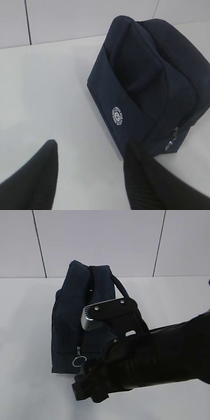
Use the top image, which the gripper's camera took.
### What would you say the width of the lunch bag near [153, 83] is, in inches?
About 9.0 inches.

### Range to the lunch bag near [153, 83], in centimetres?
About 32.1 centimetres.

